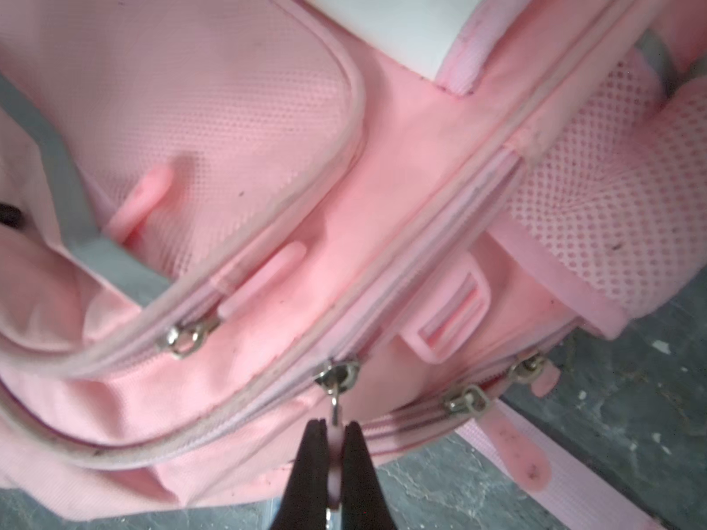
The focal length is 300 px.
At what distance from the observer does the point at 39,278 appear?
0.081 meters

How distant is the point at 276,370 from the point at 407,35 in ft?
0.306

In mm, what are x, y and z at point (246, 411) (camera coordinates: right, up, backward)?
(-31, -40, -84)

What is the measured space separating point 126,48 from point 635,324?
24.1 centimetres

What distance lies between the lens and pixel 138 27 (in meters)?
0.108

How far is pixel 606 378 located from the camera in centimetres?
14.6

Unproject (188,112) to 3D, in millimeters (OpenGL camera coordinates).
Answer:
(-55, 48, -95)

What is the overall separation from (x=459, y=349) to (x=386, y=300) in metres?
0.033

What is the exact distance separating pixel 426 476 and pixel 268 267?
0.140m

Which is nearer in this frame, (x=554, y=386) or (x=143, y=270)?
(x=143, y=270)

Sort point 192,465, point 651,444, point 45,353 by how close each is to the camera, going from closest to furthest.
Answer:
point 45,353
point 192,465
point 651,444

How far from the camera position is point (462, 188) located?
7.7cm

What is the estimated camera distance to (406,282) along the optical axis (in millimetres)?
80

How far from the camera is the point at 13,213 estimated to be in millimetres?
94

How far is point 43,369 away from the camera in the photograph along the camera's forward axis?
72mm

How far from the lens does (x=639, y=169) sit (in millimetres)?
83

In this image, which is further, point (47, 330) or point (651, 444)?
point (651, 444)
